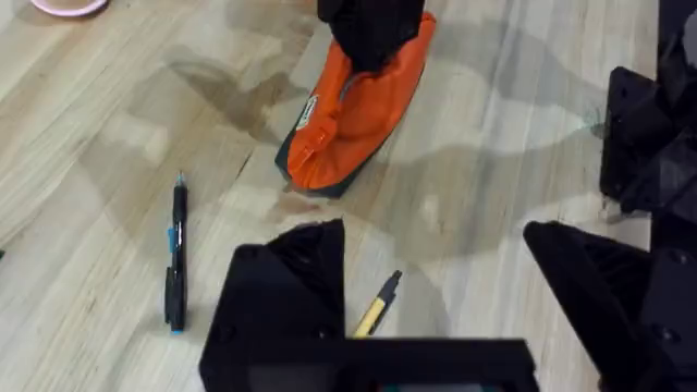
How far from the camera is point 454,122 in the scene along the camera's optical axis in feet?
1.52

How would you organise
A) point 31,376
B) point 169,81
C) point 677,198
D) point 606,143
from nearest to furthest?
1. point 31,376
2. point 169,81
3. point 677,198
4. point 606,143

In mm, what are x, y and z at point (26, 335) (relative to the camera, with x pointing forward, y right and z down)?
(310, -249, 106)

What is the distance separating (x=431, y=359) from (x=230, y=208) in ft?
1.04

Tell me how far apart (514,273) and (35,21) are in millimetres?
556

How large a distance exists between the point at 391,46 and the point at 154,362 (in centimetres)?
31.6

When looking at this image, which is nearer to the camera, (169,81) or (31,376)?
(31,376)

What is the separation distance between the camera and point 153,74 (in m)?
0.41

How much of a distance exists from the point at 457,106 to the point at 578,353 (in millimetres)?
291

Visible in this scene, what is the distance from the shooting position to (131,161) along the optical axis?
1.227ft

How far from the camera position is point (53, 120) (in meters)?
0.37

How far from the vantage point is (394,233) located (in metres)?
0.40

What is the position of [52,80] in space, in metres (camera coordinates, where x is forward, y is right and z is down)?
(0.388, -0.286, -0.117)

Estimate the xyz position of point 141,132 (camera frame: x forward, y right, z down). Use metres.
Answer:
(0.386, -0.199, -0.066)

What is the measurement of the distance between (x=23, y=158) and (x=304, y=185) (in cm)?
25.4

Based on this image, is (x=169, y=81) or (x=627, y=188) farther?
(x=627, y=188)

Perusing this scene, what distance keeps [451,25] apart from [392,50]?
0.818 ft

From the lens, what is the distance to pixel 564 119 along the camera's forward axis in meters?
0.50

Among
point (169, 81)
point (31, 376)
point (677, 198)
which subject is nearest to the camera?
point (31, 376)

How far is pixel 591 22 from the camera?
1.880ft

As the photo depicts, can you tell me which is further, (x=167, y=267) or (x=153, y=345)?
(x=167, y=267)

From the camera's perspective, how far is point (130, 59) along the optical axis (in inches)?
16.21

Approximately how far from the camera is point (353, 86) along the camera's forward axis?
0.34 m
